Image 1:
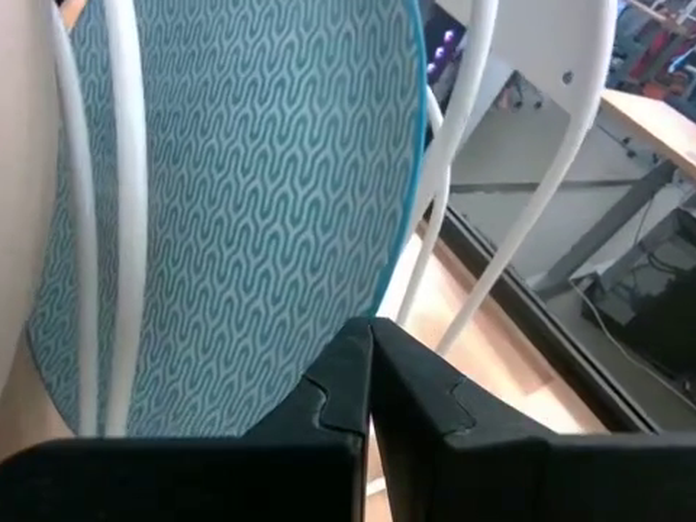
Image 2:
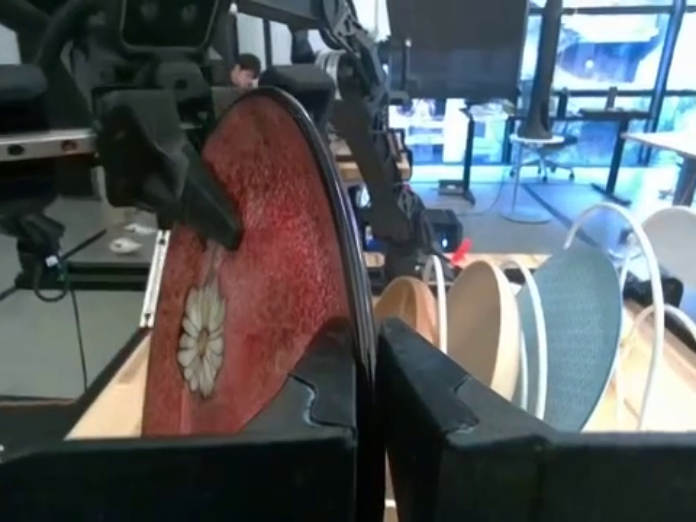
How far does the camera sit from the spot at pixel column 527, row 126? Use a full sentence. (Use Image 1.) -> The spot at pixel column 527, row 126 sits 369.6 centimetres from the camera.
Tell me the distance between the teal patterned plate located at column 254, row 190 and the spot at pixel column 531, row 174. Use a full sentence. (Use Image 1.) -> From the teal patterned plate located at column 254, row 190 to the spot at pixel column 531, row 174 it is 319.9 centimetres.
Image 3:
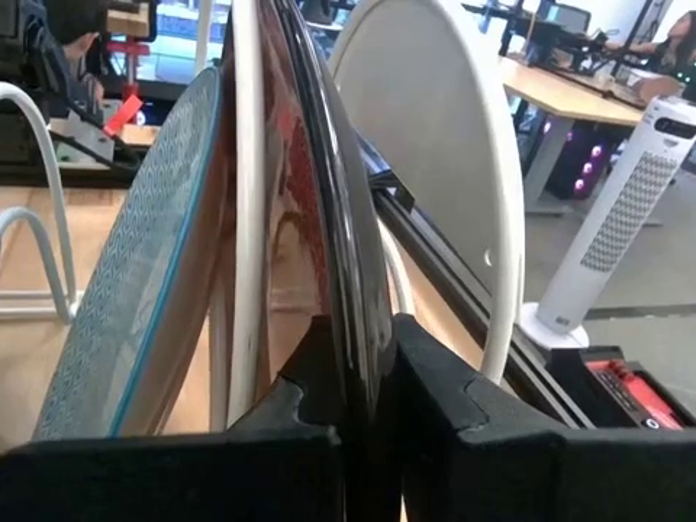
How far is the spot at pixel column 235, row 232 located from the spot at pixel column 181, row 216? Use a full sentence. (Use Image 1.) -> A straight line from the spot at pixel column 235, row 232 to the spot at pixel column 181, row 216 would be 2.1 centimetres long.
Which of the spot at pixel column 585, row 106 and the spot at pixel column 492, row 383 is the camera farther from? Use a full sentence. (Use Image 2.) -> Depth comparison of the spot at pixel column 585, row 106 and the spot at pixel column 492, row 383: the farther is the spot at pixel column 585, row 106.
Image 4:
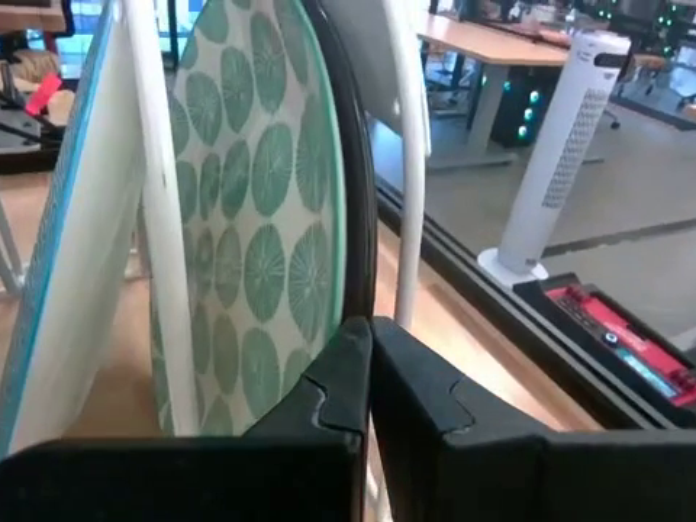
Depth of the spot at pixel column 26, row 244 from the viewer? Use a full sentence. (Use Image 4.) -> The spot at pixel column 26, row 244 is at a depth of 35.6 centimetres.
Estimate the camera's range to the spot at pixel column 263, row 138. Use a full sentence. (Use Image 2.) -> From the lens, the spot at pixel column 263, row 138 is about 15.9 centimetres away.
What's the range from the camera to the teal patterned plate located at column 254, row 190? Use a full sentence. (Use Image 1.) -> Relative to the camera, the teal patterned plate located at column 254, row 190 sits at a depth of 12.7 centimetres.
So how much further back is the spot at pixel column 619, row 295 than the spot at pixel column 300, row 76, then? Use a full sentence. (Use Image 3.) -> The additional distance from the camera to the spot at pixel column 619, row 295, beyond the spot at pixel column 300, row 76, is 223.2 centimetres.
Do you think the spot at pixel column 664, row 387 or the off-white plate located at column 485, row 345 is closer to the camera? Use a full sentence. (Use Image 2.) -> Comparing the spot at pixel column 664, row 387 with the off-white plate located at column 485, row 345, the nearer to the camera is the off-white plate located at column 485, row 345.
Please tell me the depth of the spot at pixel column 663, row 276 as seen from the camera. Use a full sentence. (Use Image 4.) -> The depth at the spot at pixel column 663, row 276 is 215.5 centimetres.
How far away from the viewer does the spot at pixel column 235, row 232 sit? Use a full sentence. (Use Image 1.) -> The image puts the spot at pixel column 235, row 232 at a depth of 12.9 centimetres.
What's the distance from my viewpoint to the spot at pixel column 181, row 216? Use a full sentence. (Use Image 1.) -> Along the camera's viewing axis, the spot at pixel column 181, row 216 is 13.9 centimetres out.
